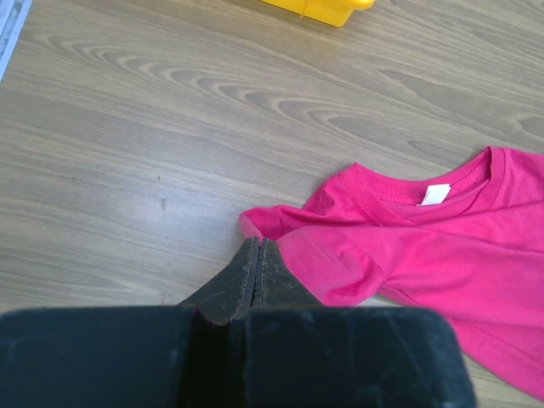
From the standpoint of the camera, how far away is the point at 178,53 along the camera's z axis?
13.26 inches

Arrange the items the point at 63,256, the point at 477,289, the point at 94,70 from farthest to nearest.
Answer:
1. the point at 477,289
2. the point at 94,70
3. the point at 63,256

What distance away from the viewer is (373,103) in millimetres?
371

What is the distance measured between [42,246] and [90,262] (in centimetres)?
4.4

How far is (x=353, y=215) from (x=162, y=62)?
24.5 centimetres

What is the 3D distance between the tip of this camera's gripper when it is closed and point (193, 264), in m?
0.18

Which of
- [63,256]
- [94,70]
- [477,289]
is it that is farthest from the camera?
[477,289]

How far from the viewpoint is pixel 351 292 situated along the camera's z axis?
30.4 centimetres

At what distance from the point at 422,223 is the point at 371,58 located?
19.6cm

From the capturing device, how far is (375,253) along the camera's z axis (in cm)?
31.4

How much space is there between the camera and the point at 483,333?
35.8 centimetres

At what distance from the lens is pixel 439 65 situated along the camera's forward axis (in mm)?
394

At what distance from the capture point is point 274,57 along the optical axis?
1.166 ft

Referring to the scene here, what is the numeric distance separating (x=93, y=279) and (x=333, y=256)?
21.8cm

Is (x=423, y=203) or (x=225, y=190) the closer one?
(x=225, y=190)

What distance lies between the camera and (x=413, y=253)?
334 mm

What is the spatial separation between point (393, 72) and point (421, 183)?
0.433 feet

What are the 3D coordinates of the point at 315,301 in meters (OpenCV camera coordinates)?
(0.010, 0.023, 0.081)

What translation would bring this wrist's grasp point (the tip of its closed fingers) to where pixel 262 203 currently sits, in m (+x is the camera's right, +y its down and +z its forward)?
(-0.006, -0.022, 0.185)

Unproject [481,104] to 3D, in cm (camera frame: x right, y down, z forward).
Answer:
(25.1, -12.6, 39.8)

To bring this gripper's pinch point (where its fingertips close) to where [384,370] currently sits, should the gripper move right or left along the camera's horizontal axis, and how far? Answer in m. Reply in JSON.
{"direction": "right", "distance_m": 0.016}

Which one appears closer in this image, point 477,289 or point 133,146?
point 133,146

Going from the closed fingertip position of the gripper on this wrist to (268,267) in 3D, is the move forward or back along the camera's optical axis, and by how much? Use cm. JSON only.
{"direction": "back", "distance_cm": 4.3}

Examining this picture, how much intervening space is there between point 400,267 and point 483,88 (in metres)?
0.25

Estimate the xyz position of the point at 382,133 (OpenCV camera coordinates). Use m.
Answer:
(0.121, -0.084, 0.369)

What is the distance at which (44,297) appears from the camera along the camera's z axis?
290 mm
